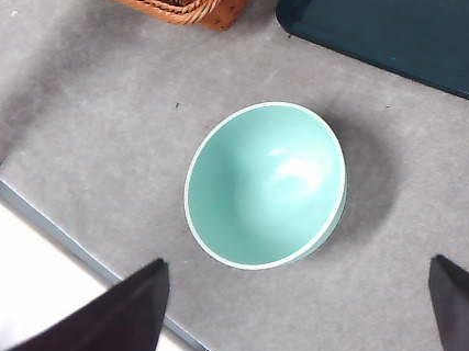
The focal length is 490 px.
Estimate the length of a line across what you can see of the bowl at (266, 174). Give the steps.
Actual size: about 11.9 cm
Opposite edges: (265, 103), (265, 268)
Apparent size = 268 - 103 = 165 px
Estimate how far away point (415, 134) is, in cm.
36.9
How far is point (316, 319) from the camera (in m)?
0.35
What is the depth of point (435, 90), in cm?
37.6
